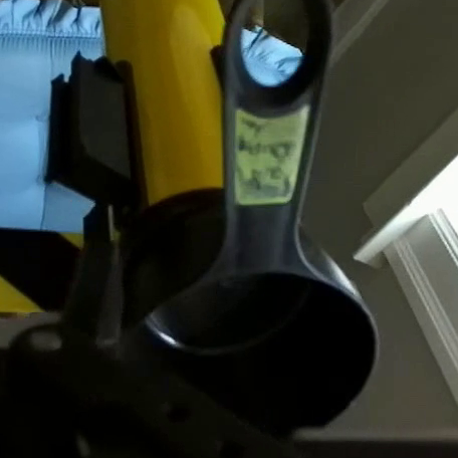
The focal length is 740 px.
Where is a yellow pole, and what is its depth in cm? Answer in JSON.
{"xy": [162, 14], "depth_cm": 32.4}
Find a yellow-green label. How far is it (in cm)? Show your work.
Location: (269, 138)
Endpoints: (271, 118), (271, 204)
Apparent size = 204 - 118 = 86 px
True size ≈ 2.2 cm
Depth = focal length · true size / apparent size = 740 · 2.2 / 86 = 18.9 cm
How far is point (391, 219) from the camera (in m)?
1.020
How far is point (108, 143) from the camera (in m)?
0.246
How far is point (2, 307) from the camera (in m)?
0.280
